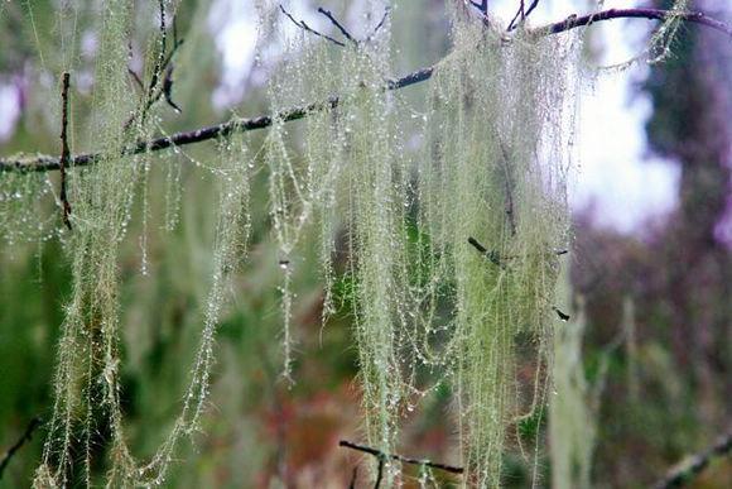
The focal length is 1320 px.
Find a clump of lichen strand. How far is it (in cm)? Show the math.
Position in the image: (500, 214)
Edge pixels: (489, 483), (504, 39)
Size in pixels = sqrt((504 - 489)^2 + (483 - 39)^2) = 444 px
True size ≈ 33.8 cm
Distance from the camera = focal length * true size / size in pixels = 1320 * 33.8 / 444 = 100.5 cm
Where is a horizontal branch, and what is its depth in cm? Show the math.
Position in the image: (400, 458)
Edge pixels: (338, 444), (462, 471)
Size in pixels = sqrt((462 - 338)^2 + (471 - 444)^2) = 127 px
True size ≈ 9.0 cm
Distance from the camera = focal length * true size / size in pixels = 1320 * 9.0 / 127 = 93.5 cm
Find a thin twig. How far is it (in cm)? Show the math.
Position in the image: (64, 149)
Edge pixels: (64, 72), (70, 230)
Size in pixels = sqrt((70 - 64)^2 + (230 - 72)^2) = 158 px
True size ≈ 12.3 cm
Distance from the camera = focal length * true size / size in pixels = 1320 * 12.3 / 158 = 102.8 cm
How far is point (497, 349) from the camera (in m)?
1.00
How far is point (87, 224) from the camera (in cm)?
99.3
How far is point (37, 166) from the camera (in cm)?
119.0
